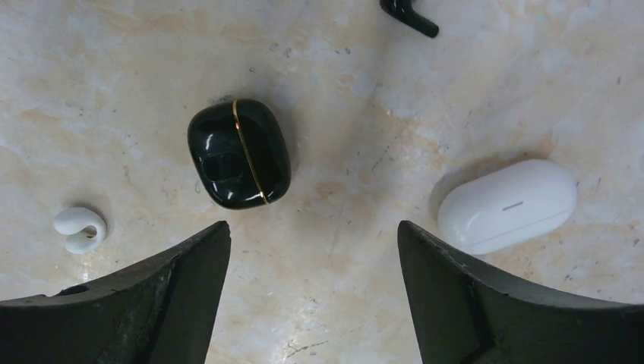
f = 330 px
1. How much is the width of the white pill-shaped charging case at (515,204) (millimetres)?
38 mm.
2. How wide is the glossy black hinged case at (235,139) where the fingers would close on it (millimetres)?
43 mm.
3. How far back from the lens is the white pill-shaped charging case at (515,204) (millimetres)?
157 mm.
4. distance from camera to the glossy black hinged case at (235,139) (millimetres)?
147 mm.
